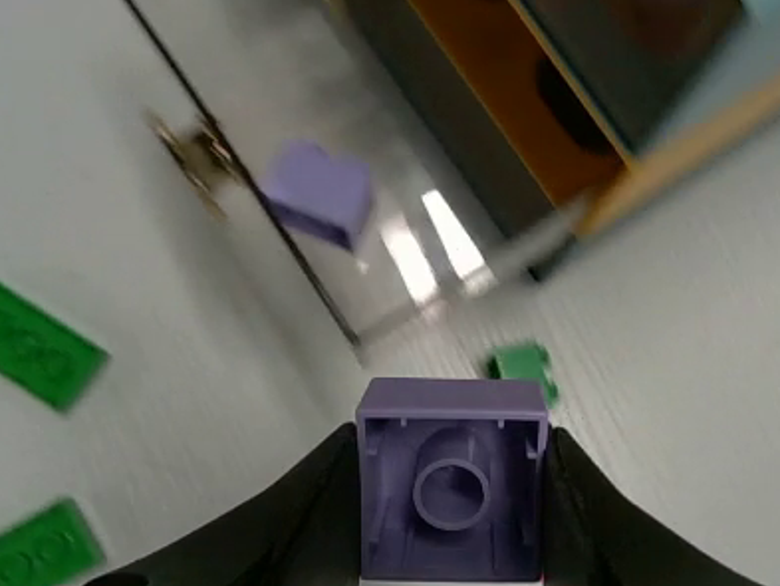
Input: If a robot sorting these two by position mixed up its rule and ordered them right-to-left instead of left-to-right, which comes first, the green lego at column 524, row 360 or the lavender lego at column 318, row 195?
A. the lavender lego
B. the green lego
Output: B
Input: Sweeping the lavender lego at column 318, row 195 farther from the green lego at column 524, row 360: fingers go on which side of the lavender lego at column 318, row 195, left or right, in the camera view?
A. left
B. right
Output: B
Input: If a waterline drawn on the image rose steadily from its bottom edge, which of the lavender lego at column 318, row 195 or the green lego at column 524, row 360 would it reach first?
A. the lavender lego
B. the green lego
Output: B
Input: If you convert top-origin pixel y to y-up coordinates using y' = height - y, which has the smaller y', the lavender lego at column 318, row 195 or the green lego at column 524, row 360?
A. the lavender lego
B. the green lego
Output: B
